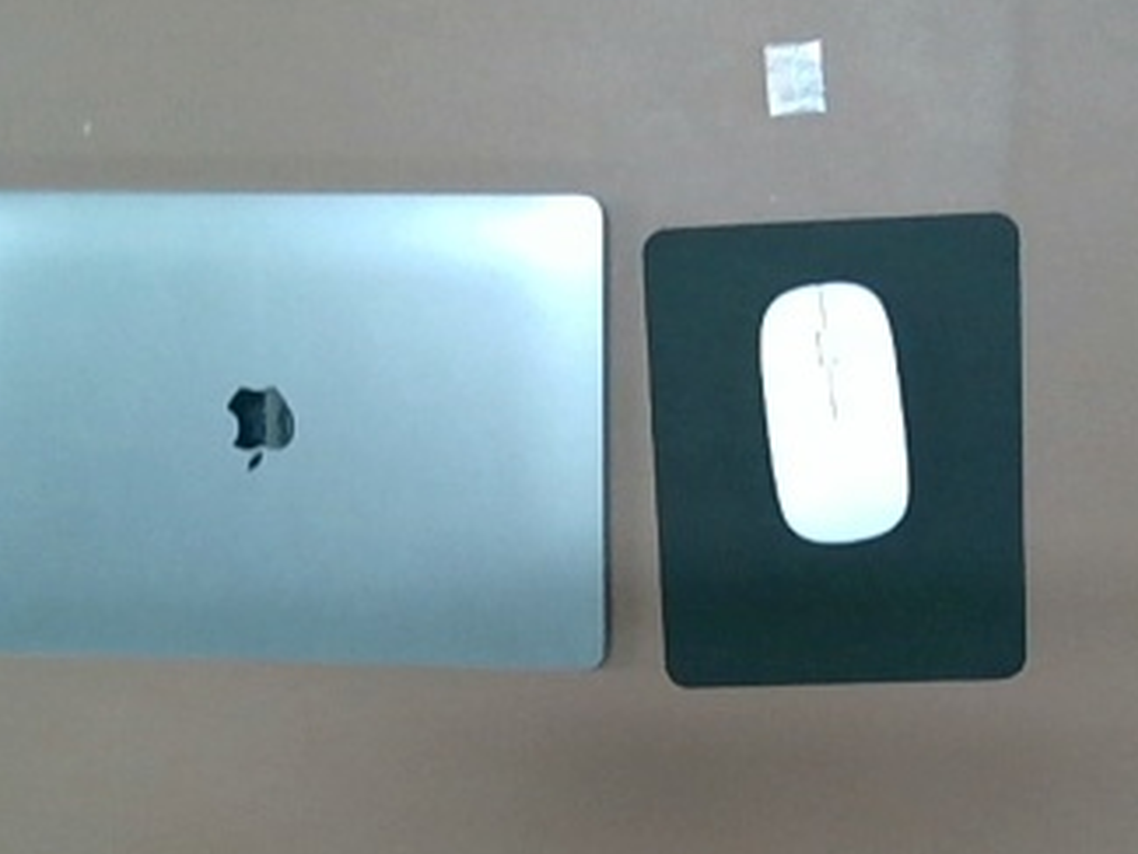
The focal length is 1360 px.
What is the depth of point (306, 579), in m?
0.613
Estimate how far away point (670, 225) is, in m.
0.591
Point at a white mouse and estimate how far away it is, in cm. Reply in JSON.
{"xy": [828, 337], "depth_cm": 59.3}
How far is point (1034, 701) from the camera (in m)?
0.613
